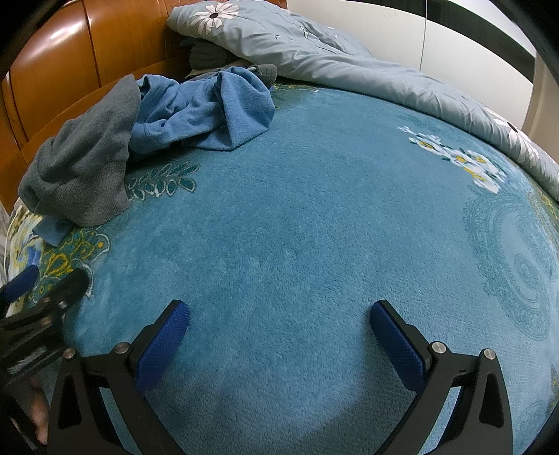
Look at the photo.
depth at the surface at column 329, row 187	16.6 centimeters.
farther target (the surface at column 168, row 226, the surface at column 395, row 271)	The surface at column 168, row 226.
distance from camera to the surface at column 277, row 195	16.0 centimeters.
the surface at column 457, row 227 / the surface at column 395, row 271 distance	9.1 centimeters.
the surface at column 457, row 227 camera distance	13.9 centimeters.
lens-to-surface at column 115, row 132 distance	12.1 centimeters.
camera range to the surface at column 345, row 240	13.3 centimeters.
